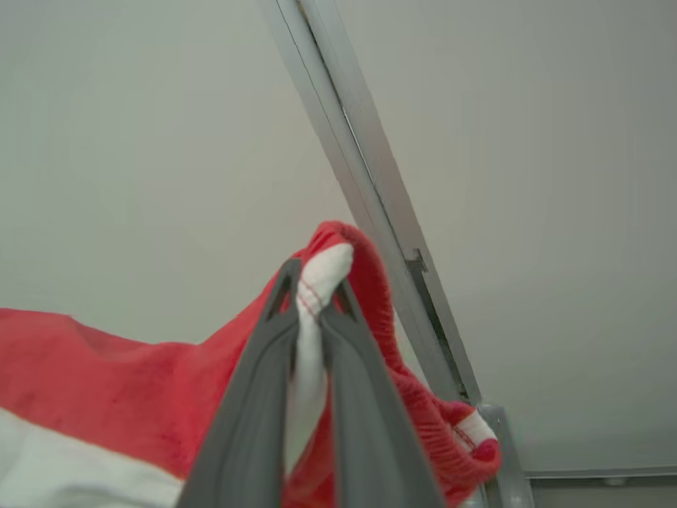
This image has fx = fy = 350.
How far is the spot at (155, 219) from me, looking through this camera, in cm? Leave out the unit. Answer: 50.3
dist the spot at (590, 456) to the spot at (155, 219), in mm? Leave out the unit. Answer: 735
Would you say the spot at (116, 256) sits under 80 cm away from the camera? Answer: yes
